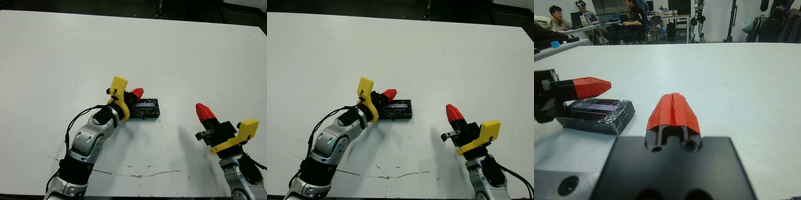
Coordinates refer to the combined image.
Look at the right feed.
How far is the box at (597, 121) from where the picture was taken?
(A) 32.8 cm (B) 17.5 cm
B
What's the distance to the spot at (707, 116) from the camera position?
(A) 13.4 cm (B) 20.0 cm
B
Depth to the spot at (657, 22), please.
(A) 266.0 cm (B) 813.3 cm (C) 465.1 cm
A
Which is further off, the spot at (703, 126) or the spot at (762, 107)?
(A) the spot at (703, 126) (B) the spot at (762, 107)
B
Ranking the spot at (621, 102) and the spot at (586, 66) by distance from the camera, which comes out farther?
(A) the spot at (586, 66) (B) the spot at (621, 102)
A
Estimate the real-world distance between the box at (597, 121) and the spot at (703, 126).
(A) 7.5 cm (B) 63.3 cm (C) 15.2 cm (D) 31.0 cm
C
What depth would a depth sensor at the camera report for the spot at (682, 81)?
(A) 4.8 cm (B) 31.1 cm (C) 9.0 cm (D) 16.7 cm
B
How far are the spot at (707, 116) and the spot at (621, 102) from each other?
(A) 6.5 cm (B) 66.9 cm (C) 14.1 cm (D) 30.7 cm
C
